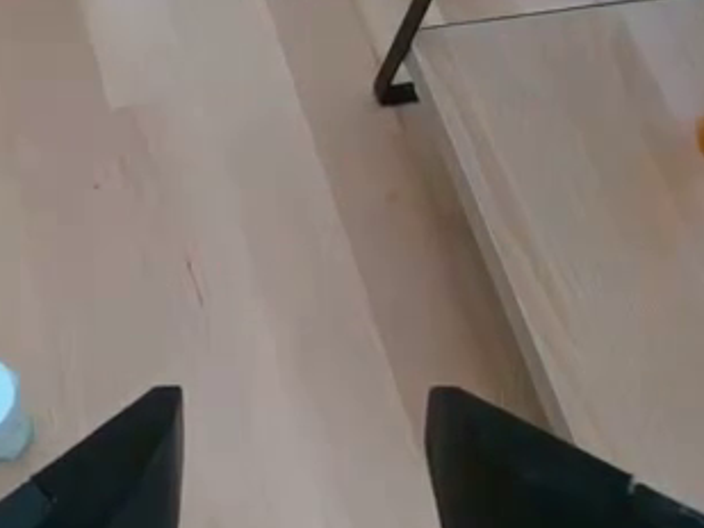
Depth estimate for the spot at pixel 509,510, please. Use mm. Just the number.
85
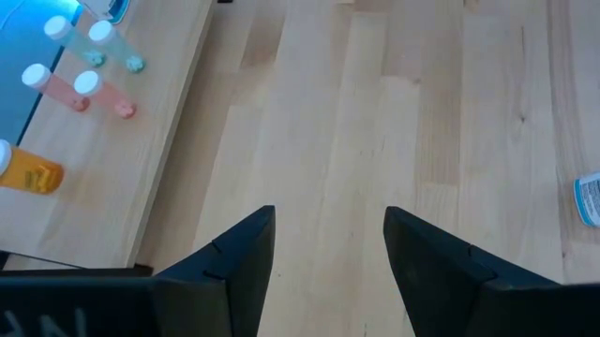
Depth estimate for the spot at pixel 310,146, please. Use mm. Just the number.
361
